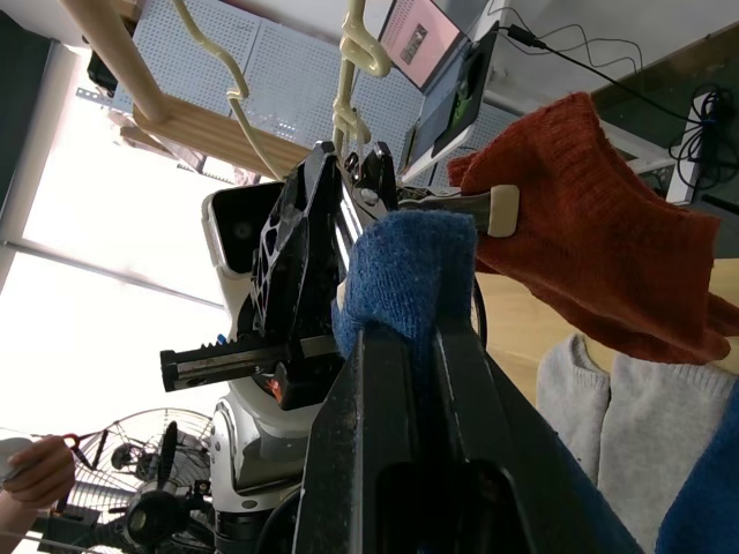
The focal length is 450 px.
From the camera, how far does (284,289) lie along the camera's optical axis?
0.148 m

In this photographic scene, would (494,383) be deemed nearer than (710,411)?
Yes

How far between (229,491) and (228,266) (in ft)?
0.379

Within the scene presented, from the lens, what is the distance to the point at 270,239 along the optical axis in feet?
0.477

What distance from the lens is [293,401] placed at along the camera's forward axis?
16.0 centimetres

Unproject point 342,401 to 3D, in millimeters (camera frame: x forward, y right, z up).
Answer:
(69, -4, -19)

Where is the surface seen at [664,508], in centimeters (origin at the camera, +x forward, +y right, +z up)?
(25.9, 17.3, -13.7)

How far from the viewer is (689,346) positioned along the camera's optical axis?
0.148m

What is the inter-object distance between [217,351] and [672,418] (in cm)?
27.8

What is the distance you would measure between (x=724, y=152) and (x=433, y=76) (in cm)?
74.9

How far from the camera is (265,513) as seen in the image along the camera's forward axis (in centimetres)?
23.4

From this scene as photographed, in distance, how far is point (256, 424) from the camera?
198mm

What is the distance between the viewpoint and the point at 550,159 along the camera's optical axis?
0.138m

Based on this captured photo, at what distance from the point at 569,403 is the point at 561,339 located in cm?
6.6

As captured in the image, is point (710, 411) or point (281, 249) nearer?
point (281, 249)

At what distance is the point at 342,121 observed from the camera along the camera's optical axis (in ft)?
0.410

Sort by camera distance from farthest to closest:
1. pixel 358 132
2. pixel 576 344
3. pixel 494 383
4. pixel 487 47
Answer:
1. pixel 487 47
2. pixel 576 344
3. pixel 358 132
4. pixel 494 383

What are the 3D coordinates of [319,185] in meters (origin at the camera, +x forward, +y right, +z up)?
(0.119, -0.013, 0.023)

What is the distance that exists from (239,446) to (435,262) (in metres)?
0.170

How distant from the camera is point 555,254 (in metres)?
0.143

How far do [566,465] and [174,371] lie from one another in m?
0.118

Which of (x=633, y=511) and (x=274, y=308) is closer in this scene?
(x=274, y=308)

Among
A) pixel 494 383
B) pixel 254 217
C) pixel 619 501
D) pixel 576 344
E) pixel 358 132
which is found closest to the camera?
pixel 494 383
